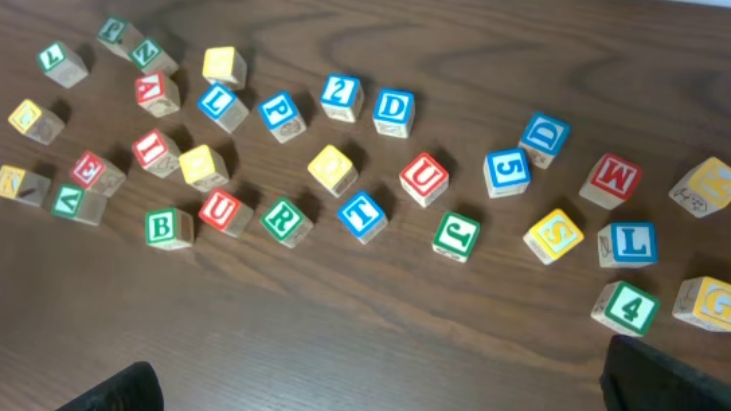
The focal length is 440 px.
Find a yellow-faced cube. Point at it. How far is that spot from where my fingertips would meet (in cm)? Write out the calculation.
Where the fingertips would meet: at (366, 386), depth ≈ 9.5 cm
Yellow-faced cube: at (552, 237), depth ≈ 33.2 cm
Ahead = object depth - fingertip depth = 33.2 - 9.5 = 23.7 cm
Right of the fingertips ≈ 14.2 cm
Down from the fingertips ≈ -2.6 cm
Distance = √(ahead² + right² + down²) = √(23.7² + 14.2² + (-2.6)²) = 27.8 cm
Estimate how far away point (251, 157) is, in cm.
42.4
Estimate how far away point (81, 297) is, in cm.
42.1
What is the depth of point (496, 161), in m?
0.352
